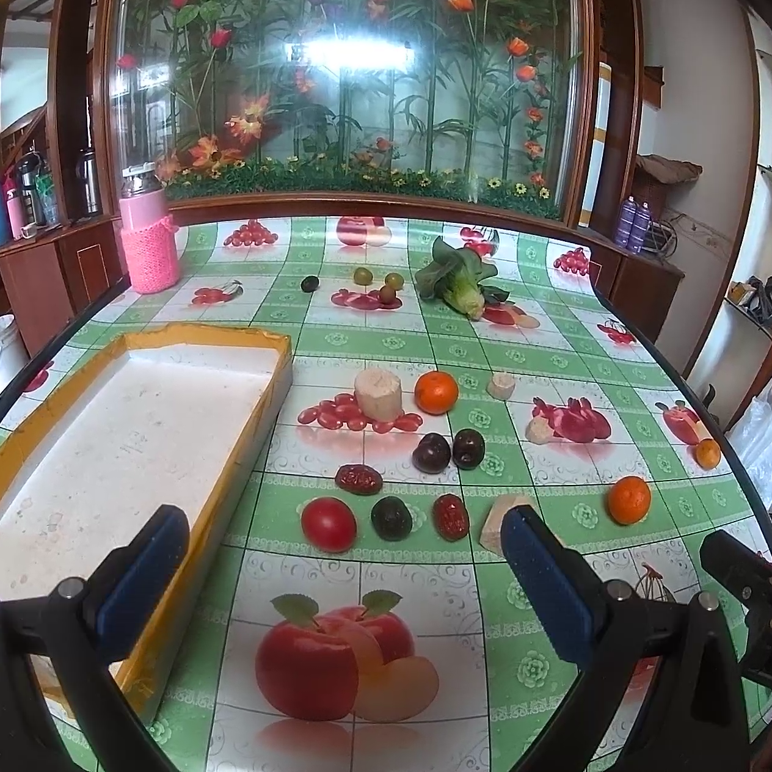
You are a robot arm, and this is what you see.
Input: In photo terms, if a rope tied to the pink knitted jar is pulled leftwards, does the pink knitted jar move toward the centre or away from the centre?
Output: Away from the centre
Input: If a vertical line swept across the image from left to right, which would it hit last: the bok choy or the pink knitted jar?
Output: The bok choy
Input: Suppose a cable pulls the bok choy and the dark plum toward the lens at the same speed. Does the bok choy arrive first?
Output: No
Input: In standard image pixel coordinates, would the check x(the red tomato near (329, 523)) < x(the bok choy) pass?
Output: Yes
